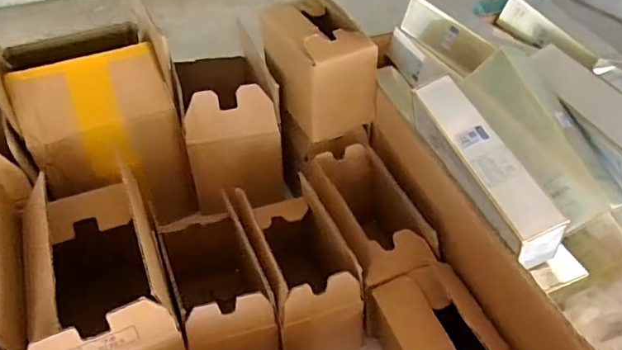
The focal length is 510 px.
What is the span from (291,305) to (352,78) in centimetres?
28.1

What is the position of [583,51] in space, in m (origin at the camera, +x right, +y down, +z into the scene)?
(0.355, -0.161, 0.663)

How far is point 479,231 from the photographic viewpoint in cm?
49.6

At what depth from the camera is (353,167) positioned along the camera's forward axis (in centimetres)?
66.6

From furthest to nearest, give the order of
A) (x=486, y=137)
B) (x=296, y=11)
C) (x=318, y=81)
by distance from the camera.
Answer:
(x=296, y=11) > (x=318, y=81) > (x=486, y=137)

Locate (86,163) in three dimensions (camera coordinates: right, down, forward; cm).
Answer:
(-28.1, -1.4, 64.6)

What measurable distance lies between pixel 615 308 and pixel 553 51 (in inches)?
10.69

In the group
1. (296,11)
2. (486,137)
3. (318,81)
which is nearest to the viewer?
(486,137)

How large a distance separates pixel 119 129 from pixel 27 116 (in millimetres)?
102

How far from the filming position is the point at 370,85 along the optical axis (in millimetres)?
650

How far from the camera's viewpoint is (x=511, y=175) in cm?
45.7

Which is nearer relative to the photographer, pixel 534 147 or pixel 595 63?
pixel 534 147

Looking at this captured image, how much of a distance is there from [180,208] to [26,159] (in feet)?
0.939

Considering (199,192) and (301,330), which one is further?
(199,192)

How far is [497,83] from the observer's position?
0.533 metres

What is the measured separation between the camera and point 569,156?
48.8 cm

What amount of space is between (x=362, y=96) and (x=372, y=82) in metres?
0.022

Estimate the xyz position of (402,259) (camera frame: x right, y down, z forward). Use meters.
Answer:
(0.102, 0.094, 0.566)

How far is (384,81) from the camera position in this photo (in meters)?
0.825

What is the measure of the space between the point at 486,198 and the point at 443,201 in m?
0.076

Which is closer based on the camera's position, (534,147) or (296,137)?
(534,147)

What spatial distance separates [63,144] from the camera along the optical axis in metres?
0.629

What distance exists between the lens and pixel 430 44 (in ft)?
2.219
